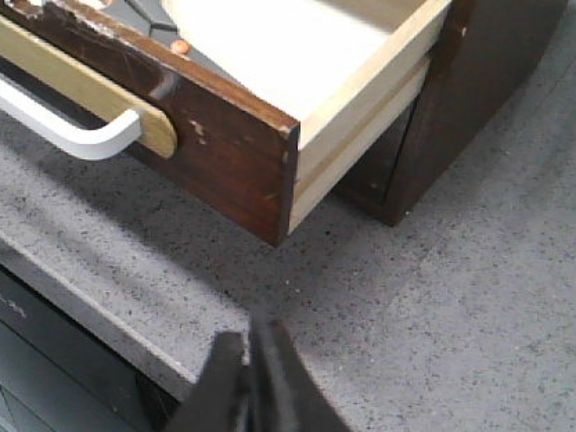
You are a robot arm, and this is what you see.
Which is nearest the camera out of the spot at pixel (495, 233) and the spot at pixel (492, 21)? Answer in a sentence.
Looking at the spot at pixel (495, 233) and the spot at pixel (492, 21), the camera sits closer to the spot at pixel (492, 21).
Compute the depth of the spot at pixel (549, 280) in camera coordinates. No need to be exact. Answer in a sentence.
The z-distance from the camera to the spot at pixel (549, 280) is 46 centimeters.
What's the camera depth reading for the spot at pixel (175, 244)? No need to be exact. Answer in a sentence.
The depth at the spot at pixel (175, 244) is 45 centimeters.
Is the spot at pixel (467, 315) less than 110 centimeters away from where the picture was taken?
Yes.
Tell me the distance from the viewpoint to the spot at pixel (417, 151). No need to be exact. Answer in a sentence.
From the lens, the spot at pixel (417, 151) is about 42 centimeters away.
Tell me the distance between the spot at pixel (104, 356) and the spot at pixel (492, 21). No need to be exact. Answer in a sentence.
The vector from the spot at pixel (104, 356) to the spot at pixel (492, 21) has a length of 35 centimeters.
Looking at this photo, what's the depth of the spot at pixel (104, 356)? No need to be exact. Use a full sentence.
The camera's distance to the spot at pixel (104, 356) comes out to 50 centimeters.
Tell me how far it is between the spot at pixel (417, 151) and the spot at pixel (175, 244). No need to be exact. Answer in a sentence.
The distance of the spot at pixel (417, 151) from the spot at pixel (175, 244) is about 17 centimeters.
